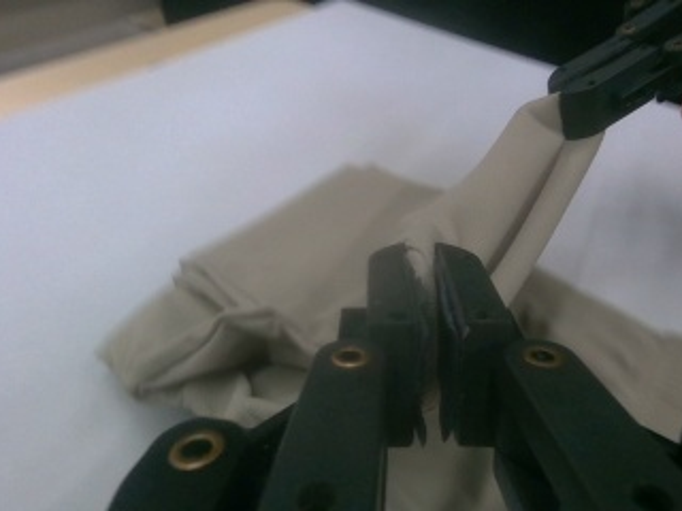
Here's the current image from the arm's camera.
[INFO] the point at x=403, y=375/the cloth at x=275, y=288 farther from lens: cloth at x=275, y=288
[INFO] the cloth at x=275, y=288 to the point at x=403, y=375 straight line (cm): 16.1
[INFO] the point at x=131, y=243 → the point at x=263, y=339 length (cm): 11.4
[INFO] the point at x=263, y=339 z-depth (cm): 19.8
[INFO] shallower of the point at x=256, y=62 and the point at x=58, y=188: point at x=58, y=188
[INFO] est. distance the point at x=256, y=62 to the point at x=629, y=320 (cm): 37.7
